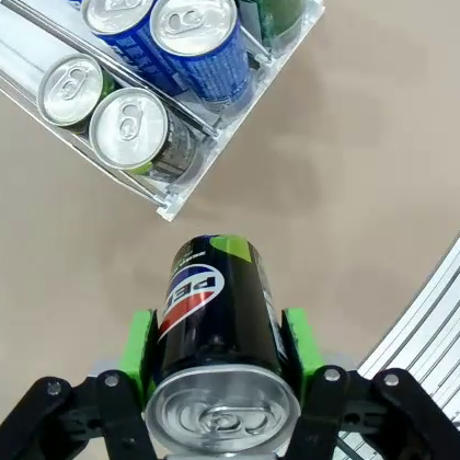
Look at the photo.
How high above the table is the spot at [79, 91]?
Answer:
~4.9 in
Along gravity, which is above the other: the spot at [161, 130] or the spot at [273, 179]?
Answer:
The spot at [161, 130]
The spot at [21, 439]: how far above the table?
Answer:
~11.1 in
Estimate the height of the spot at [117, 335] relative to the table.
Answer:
~0.0 in
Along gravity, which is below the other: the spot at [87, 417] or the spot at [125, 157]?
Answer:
The spot at [125, 157]
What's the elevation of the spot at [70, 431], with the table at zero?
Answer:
~10.3 in
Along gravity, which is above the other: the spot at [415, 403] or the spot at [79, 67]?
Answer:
The spot at [415, 403]
